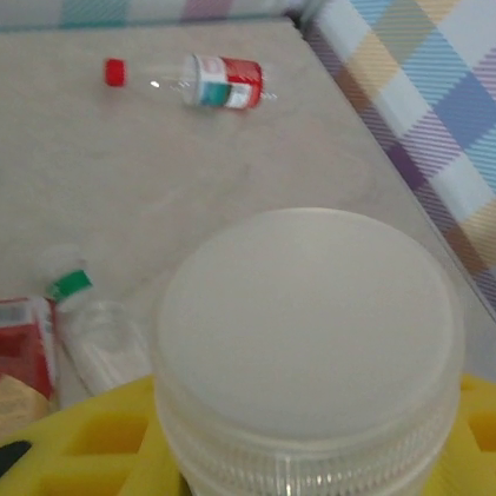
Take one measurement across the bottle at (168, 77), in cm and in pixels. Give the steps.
Physical size: about 19.0 cm
Edges: (105, 72), (262, 86)
Apparent size = sqrt((262 - 105)^2 + (86 - 72)^2) = 158 px
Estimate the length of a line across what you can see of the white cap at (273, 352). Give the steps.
Physical size: about 3.9 cm
Edges: (154, 352), (462, 352)
Apparent size = 462 - 154 = 308 px
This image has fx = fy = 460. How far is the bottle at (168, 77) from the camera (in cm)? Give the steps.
Distance = focal length * physical size / apparent size = 460 * 19.0 / 158 = 55.3 cm
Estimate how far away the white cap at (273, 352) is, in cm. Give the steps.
Distance = focal length * physical size / apparent size = 460 * 3.9 / 308 = 5.8 cm
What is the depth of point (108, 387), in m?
0.405
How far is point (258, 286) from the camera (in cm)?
6.4
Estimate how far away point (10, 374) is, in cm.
32.3
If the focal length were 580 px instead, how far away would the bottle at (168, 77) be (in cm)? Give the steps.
Distance = focal length * physical size / apparent size = 580 * 19.0 / 158 = 69.7 cm
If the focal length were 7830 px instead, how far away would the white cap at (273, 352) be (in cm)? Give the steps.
Distance = focal length * physical size / apparent size = 7830 * 3.9 / 308 = 99.1 cm
